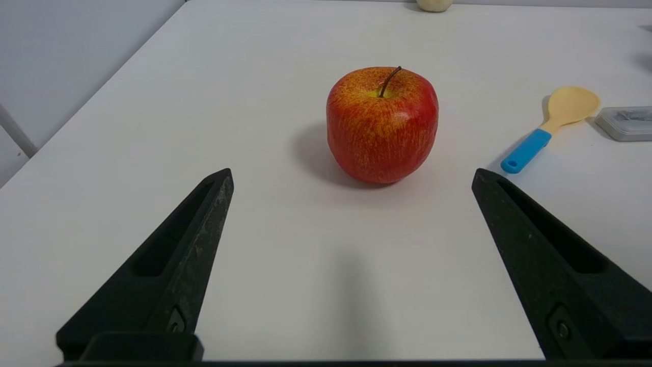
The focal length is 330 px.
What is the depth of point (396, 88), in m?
0.212
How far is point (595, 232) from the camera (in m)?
0.216
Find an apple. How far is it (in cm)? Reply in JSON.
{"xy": [381, 127], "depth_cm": 19.7}
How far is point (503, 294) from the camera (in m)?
0.184
